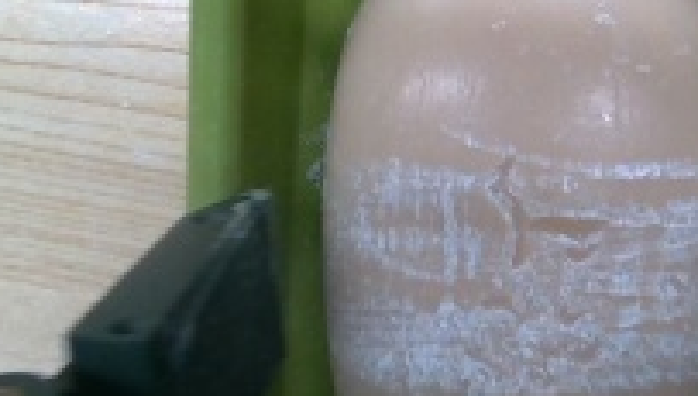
- line length the green soap dish near (228, 15) to pixel (232, 170): 1.9cm
- the green soap dish near (228, 15) compared to pixel (469, 194), nearer: Pixel (469, 194)
- sensor-to-pixel (407, 167) distance: 7.4cm
- pixel (469, 194) / pixel (70, 160) distance: 9.2cm
- depth to pixel (483, 18): 7.1cm
- pixel (483, 180) distance to camera: 7.2cm
- pixel (232, 170) depth: 9.7cm
